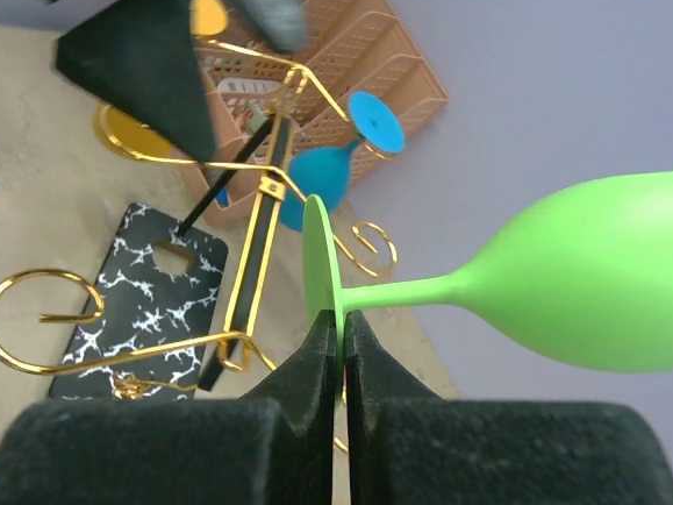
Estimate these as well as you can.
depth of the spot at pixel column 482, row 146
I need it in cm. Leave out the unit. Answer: 71.7
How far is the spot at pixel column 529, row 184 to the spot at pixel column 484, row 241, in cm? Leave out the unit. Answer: 11.6
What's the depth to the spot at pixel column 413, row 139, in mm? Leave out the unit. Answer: 786
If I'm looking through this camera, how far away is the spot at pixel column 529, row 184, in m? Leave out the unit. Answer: 0.685
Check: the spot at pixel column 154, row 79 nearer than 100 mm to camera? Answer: no
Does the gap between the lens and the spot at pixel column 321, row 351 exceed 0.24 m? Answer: no
